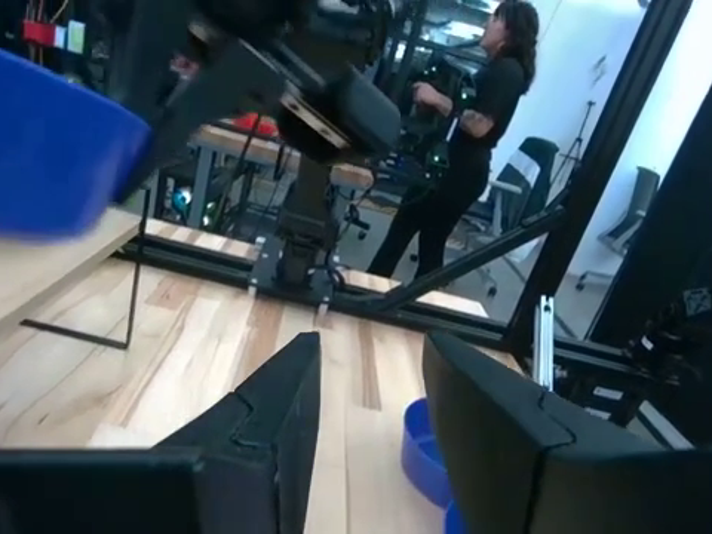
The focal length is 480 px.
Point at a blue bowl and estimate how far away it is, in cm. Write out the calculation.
Location: (423, 465)
Edges: (407, 407), (433, 503)
Span in pixels = sqrt((433 - 407)^2 + (503 - 407)^2) = 99 px
Real span: about 9.3 cm
Distance = focal length * real span / span in pixels = 480 * 9.3 / 99 = 45.1 cm
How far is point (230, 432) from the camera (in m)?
0.061
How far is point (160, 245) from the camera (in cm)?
75.4
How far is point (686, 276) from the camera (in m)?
2.410
